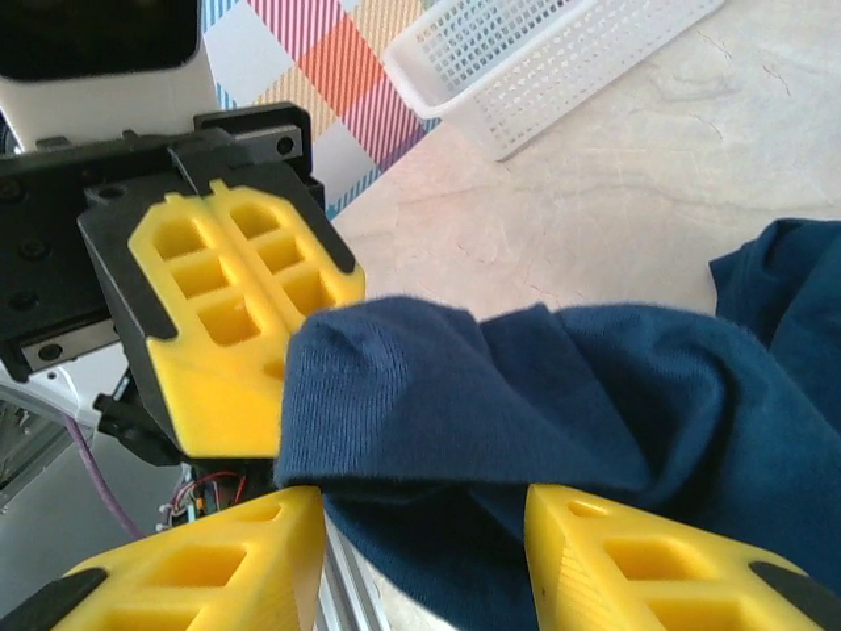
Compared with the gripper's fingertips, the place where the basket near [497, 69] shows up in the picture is higher.
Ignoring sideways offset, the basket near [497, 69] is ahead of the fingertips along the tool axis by 43 centimetres.
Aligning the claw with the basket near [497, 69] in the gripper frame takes 7 centimetres right and 7 centimetres up.
